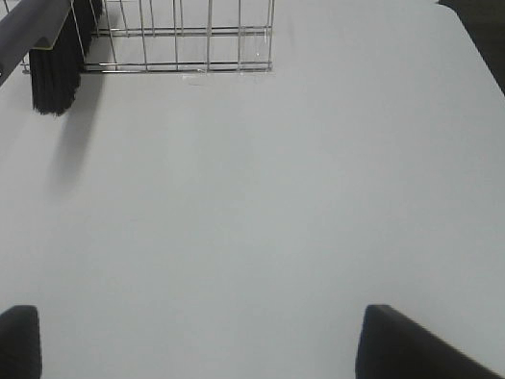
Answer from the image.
Operator: Measure how far the brush handle seen at (33, 23) sits above or below the gripper's centerline in the wrist view. Measure in cm. No need to be exact. Answer in JSON. Positive means down.
Robot: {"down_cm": -8}
Operator: how far is the brush handle seen at (33, 23) in front of gripper along the direction its pointing
Measure in cm. No need to be exact. Answer in JSON.
Robot: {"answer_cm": 37}
Operator: left/right distance from the fingertips to the brush handle seen at (33, 23)
Measure in cm. No need to be exact. Answer in JSON. Positive means left.
Robot: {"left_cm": 14}
